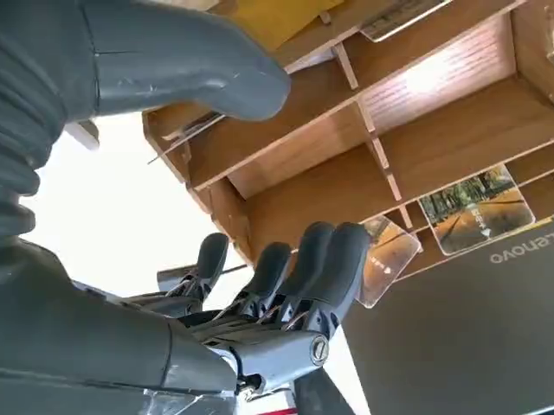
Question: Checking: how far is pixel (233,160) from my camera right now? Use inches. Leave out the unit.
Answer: 7.8

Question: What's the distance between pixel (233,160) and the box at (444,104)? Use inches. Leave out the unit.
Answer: 5.6

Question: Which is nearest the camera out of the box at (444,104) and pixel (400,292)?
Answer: box at (444,104)

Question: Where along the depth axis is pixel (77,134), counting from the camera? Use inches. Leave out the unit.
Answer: 9.2

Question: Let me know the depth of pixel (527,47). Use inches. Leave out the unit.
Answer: 8.4

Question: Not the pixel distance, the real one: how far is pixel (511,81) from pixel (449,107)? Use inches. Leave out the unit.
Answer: 1.5

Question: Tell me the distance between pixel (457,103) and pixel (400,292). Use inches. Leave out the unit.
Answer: 7.0

